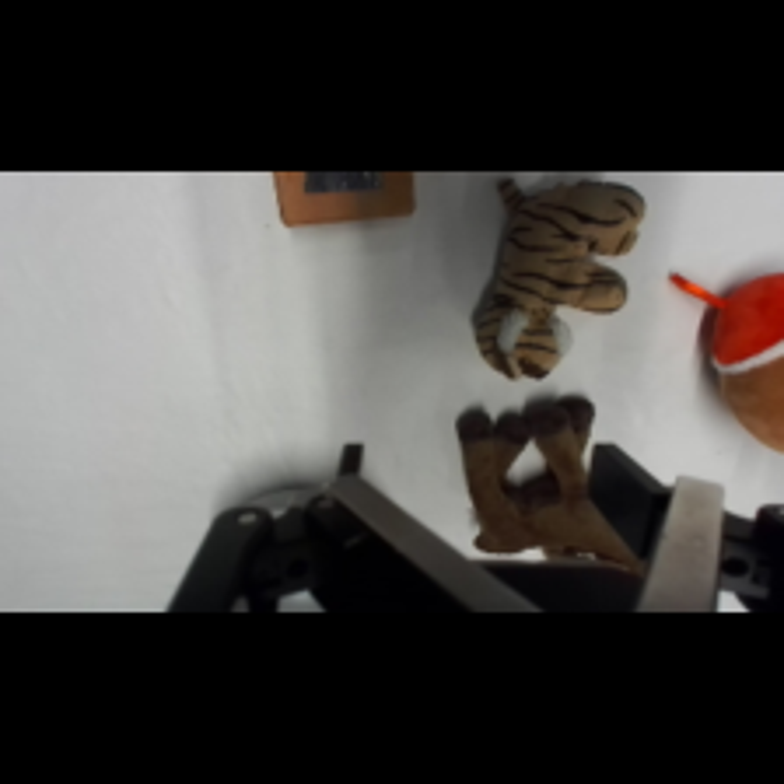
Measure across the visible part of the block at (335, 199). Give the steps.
True span ≈ 9.0 cm
Endpoints: (278, 199), (414, 199)
Apparent span = 414 - 278 = 136 px
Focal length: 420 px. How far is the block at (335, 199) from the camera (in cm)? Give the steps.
Depth = focal length * true span / apparent span = 420 * 9.0 / 136 = 27.8 cm
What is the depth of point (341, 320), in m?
0.344
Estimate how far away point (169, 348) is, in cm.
35.2
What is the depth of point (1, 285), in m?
0.333
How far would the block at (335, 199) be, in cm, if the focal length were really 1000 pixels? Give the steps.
Depth = focal length * true span / apparent span = 1000 * 9.0 / 136 = 66.2 cm
